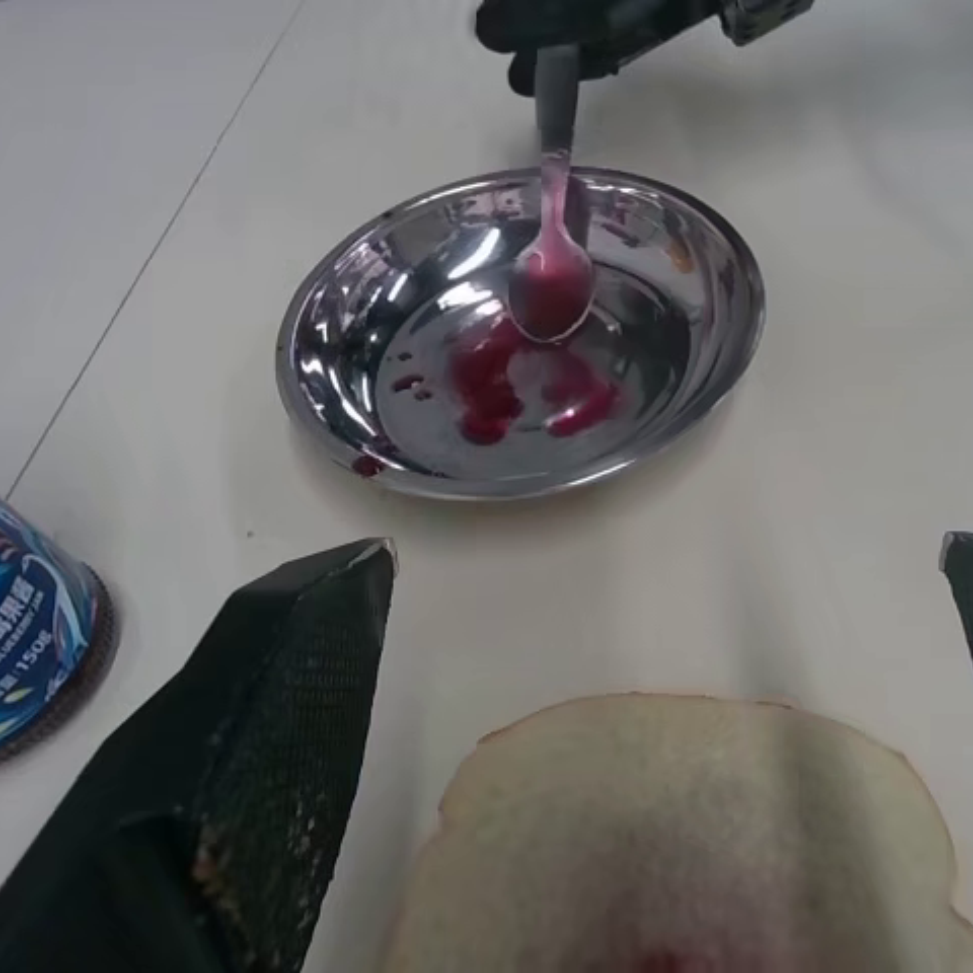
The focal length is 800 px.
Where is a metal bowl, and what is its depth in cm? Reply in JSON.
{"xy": [406, 369], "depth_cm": 24.3}
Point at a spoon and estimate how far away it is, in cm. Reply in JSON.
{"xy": [550, 292], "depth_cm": 23.7}
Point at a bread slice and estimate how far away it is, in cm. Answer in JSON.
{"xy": [627, 832], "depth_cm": 14.7}
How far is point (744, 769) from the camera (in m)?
0.152
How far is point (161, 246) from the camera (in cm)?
30.8
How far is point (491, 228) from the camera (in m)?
0.261
